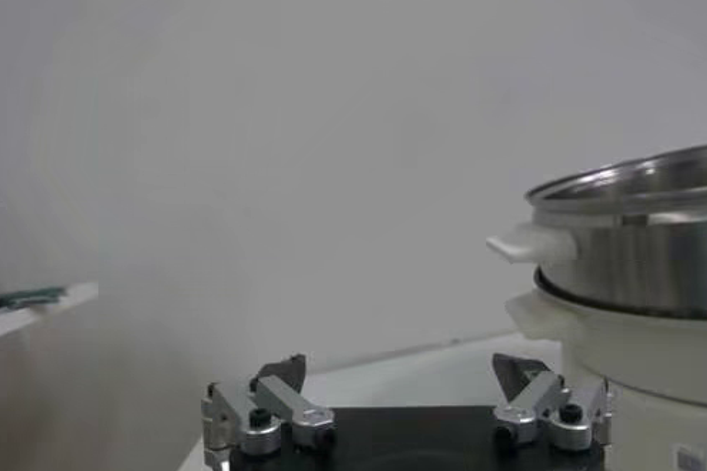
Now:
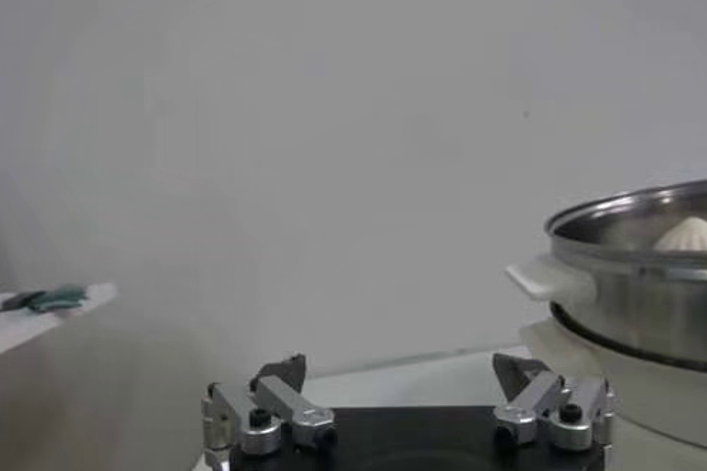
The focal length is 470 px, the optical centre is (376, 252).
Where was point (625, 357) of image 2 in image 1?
[609, 314]
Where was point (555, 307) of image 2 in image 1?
[539, 276]
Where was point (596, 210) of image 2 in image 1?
[579, 184]
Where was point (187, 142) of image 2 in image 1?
[169, 138]
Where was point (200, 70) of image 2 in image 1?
[180, 66]
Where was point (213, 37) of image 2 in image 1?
[192, 33]
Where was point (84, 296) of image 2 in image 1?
[64, 292]
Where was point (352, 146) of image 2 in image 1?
[335, 136]
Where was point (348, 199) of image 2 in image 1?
[333, 190]
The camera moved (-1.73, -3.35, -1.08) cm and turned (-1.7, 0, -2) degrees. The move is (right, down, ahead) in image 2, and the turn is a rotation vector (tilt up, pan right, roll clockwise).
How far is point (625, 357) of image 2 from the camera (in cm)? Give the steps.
Same point in image 1: (609, 314)
Lens distortion: small
Without the rotation = (609, 314) rotated by (1.7, 0, 2) degrees = (606, 308)
Parallax in y = 308 - 357 = -49 px
Pixels from centre = 308 - 252 = 56 px
Depth = (focal length * move down - pixels from centre * move ahead) / parallax = (470 * (-3.35) - 56 * (-1.08)) / (-49) = (-1574.5 - (-60.48)) / (-49) = -1514.02 / (-49) = 30.9 cm
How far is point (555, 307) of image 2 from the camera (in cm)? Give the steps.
Same point in image 1: (539, 276)
Lens distortion: small
Without the rotation = (539, 276) rotated by (1.7, 0, 2) degrees = (538, 268)
Parallax in y = 268 - 307 = -39 px
Pixels from centre = 268 - 252 = 16 px
Depth = (focal length * move down - pixels from centre * move ahead) / parallax = (470 * (-3.35) - 16 * (-1.08)) / (-39) = (-1574.5 - (-17.28)) / (-39) = -1557.22 / (-39) = 39.9 cm
